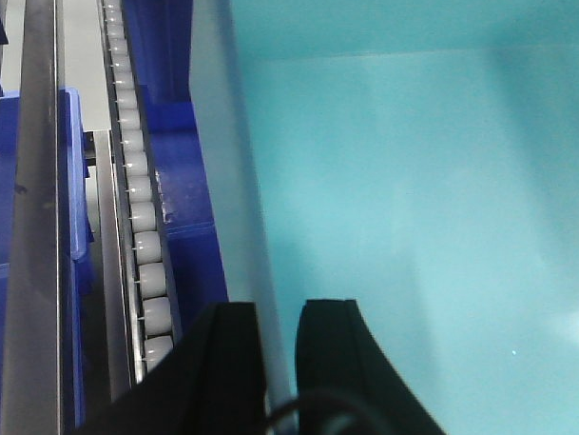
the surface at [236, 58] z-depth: 12.0 cm
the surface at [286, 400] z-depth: 8.8 cm
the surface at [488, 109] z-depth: 24.6 cm
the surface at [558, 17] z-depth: 24.5 cm
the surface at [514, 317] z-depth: 22.8 cm
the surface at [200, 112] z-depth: 19.0 cm
